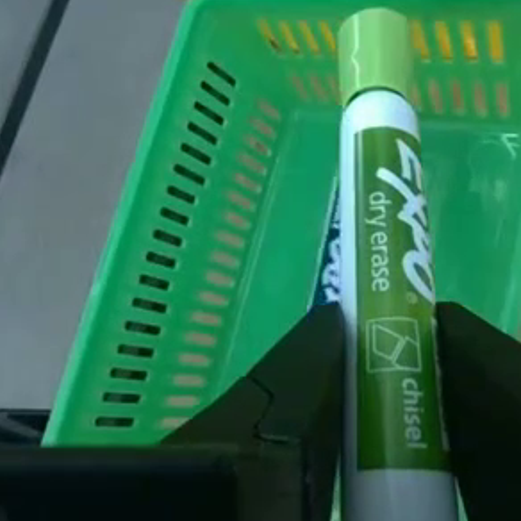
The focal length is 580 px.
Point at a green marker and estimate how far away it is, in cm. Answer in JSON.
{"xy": [400, 504], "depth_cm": 7.9}
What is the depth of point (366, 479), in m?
0.081
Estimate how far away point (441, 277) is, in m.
0.179
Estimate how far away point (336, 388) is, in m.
0.081
